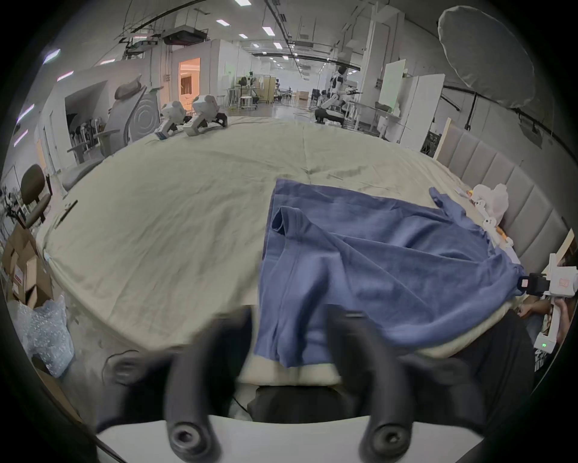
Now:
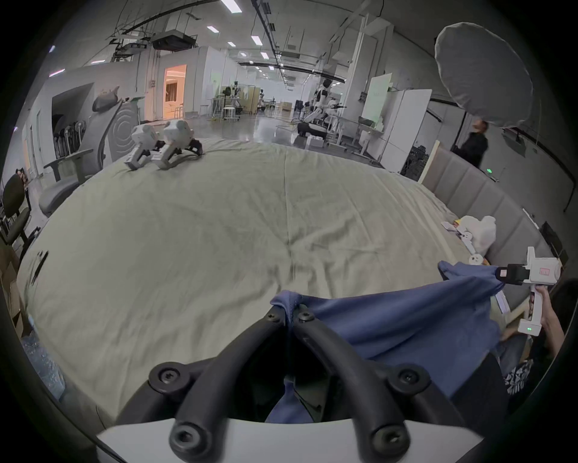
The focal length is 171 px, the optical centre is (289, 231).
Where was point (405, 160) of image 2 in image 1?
[422, 145]
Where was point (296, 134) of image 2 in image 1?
[313, 120]
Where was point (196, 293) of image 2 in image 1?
[226, 196]
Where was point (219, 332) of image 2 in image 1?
[244, 219]
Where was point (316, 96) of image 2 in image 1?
[332, 82]
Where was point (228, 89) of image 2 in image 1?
[243, 79]
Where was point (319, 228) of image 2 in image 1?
[335, 167]
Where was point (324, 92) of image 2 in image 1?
[340, 79]
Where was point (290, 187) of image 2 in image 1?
[309, 144]
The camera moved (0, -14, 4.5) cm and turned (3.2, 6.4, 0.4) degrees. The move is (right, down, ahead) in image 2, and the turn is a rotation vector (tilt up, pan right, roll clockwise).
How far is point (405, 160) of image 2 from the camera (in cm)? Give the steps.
Match in image 1: (422, 145)
Lens distortion: too large to triangulate
Depth ≈ 218.8 cm
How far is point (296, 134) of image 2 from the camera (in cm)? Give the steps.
Match in image 1: (313, 120)
Lens distortion: too large to triangulate
Depth ≈ 379.8 cm
